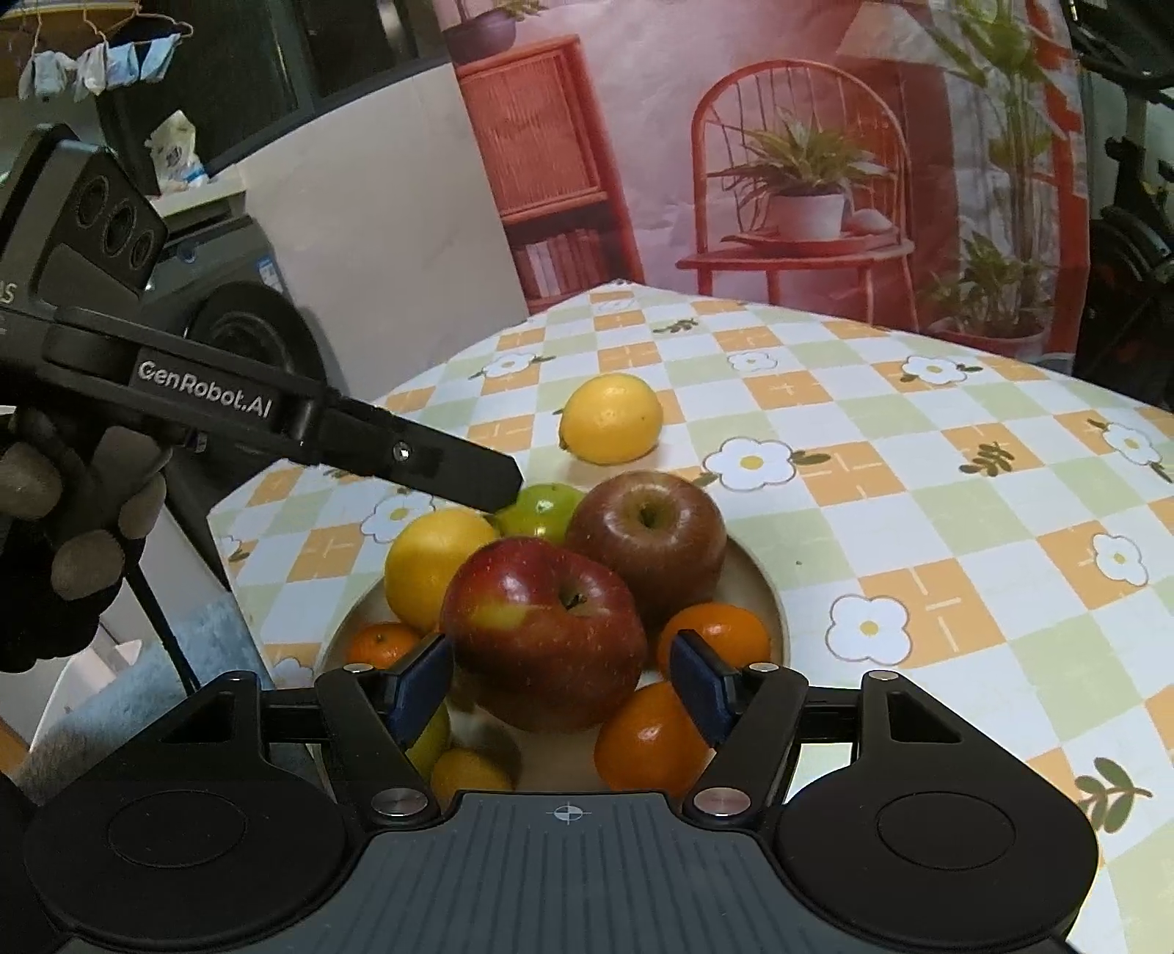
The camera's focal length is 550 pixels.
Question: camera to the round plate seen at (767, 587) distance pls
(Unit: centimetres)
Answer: Somewhere near 19.7 cm.

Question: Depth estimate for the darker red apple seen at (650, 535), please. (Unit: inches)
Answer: About 7.7 in.

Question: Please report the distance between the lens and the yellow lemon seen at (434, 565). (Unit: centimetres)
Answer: Looks like 21.9 cm.

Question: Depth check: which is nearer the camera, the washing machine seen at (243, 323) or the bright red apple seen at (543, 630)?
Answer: Closer: the bright red apple

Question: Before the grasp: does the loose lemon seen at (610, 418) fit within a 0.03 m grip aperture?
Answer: no

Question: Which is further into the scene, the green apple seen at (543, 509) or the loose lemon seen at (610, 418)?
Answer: It would be the loose lemon.

